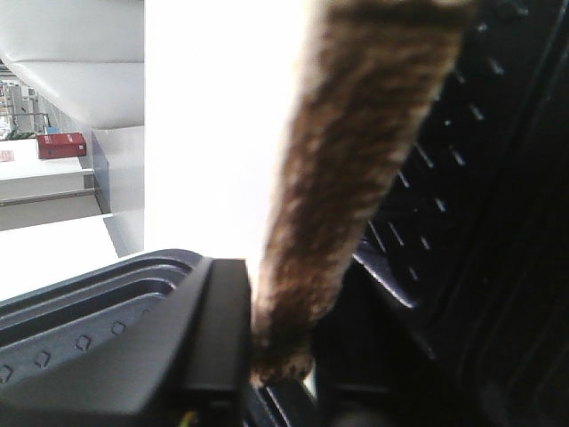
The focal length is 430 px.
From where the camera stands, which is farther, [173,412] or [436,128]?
[436,128]

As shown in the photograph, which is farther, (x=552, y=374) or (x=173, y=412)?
(x=552, y=374)

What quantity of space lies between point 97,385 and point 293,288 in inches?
1.37

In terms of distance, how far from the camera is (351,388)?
72 mm

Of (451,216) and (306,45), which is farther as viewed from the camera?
(451,216)

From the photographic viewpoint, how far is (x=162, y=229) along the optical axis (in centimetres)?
54.7

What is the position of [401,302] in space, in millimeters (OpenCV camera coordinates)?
(35, 32, 131)

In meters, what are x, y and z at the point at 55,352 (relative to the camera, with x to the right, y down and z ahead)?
(-0.086, 0.060, 0.165)

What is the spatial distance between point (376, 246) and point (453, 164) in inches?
1.55

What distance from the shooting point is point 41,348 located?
0.543ft

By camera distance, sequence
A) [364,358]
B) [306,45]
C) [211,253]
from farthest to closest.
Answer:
[211,253] > [364,358] > [306,45]

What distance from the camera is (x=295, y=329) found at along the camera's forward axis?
88mm

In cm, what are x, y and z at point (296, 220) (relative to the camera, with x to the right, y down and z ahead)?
(0.2, 0.4, 7.0)

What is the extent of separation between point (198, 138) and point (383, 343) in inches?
13.56

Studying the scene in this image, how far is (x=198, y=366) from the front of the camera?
0.08 metres

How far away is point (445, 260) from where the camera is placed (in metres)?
0.11

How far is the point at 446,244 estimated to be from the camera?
0.371ft

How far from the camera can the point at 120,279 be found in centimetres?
18.5

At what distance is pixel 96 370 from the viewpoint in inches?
2.61

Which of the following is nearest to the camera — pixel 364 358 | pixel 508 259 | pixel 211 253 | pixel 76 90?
pixel 364 358

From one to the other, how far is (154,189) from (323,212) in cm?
51.2

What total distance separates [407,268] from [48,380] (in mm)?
94

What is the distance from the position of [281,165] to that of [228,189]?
0.30 metres
